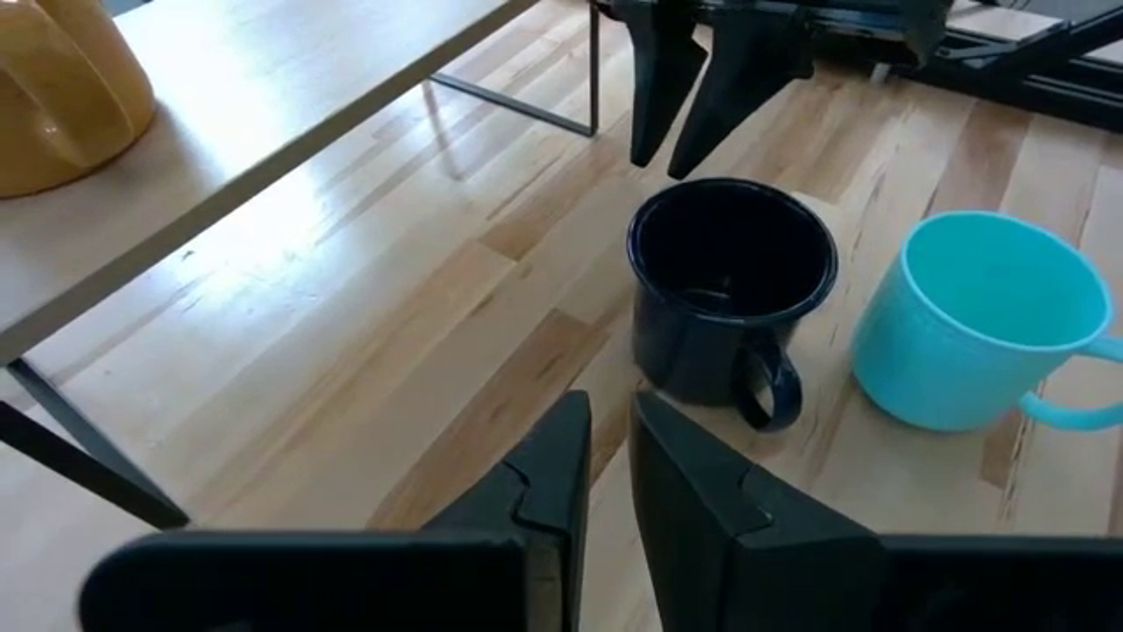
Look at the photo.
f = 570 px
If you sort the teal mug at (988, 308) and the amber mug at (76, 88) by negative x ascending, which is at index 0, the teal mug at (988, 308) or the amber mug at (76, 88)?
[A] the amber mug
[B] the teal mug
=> B
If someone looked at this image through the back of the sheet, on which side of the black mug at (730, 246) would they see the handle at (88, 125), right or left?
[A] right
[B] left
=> A
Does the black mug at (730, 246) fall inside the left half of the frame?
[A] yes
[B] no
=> B
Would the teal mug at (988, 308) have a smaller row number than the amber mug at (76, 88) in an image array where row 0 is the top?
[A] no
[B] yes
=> A
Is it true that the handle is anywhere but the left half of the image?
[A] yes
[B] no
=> B
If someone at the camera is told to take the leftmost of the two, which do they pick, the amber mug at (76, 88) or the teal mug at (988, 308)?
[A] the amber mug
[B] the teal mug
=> A
